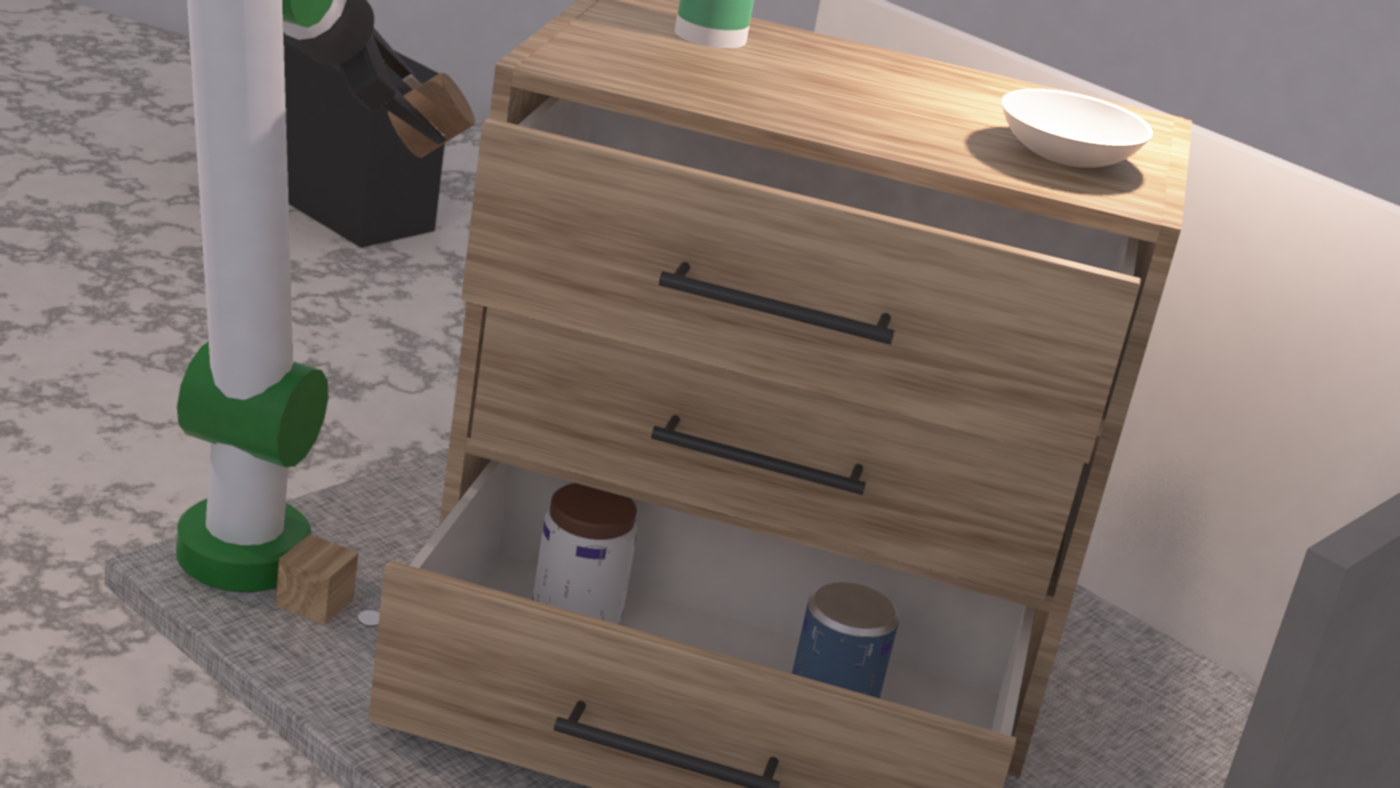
Seen from the camera, the can at (847,638) lies at a depth of 156 cm.
The segment joining the cube at (316,579) and the cylinder at (437,111) has a length of 45 cm.
The cylinder at (437,111) and the bowl at (1074,124) differ in depth, and the closer of them is the bowl.
Looking through the camera, point (1005,614) is about 168 cm away.
